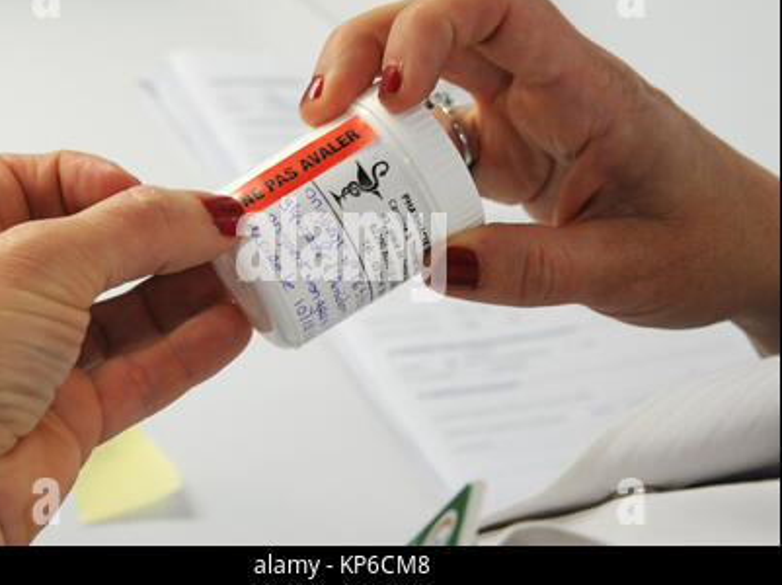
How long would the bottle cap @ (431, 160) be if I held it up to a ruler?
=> Around 4.3 centimetres, longest side.
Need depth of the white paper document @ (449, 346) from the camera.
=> The white paper document @ (449, 346) sits about 50.1 centimetres away.
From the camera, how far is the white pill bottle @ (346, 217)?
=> It's about 33.1 centimetres away.
